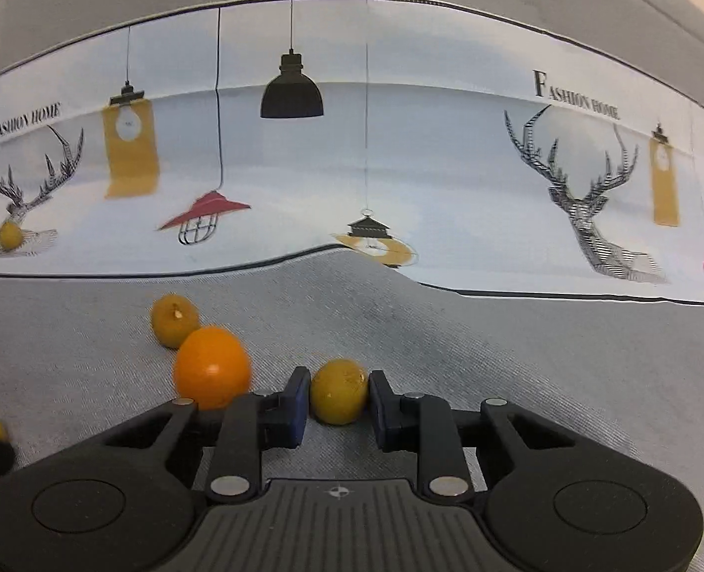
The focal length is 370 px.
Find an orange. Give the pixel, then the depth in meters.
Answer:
(211, 374), 0.128 meters

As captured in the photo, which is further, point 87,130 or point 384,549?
point 87,130

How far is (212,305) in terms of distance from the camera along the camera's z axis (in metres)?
0.196

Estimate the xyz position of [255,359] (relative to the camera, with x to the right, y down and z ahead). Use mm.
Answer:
(-45, 34, 167)

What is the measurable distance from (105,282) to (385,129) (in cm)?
25.7

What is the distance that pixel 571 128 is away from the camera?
1.000ft

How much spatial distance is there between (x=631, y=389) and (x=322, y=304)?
0.610 ft

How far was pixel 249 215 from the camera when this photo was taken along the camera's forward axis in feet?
0.876

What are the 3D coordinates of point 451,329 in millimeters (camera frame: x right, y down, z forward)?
(49, 22, 179)

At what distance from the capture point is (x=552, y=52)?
281mm

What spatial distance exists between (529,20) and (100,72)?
17.07 inches

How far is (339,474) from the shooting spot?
12.6cm

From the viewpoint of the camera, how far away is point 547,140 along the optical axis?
30.9 cm

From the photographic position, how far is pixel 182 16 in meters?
0.252

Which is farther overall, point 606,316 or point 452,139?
point 452,139

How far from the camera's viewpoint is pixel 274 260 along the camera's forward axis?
226 millimetres

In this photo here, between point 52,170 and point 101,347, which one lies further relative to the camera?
point 52,170

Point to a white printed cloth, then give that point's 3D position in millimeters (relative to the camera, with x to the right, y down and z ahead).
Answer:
[344, 166], at (-6, -107, 319)

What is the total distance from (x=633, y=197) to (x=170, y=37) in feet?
1.671
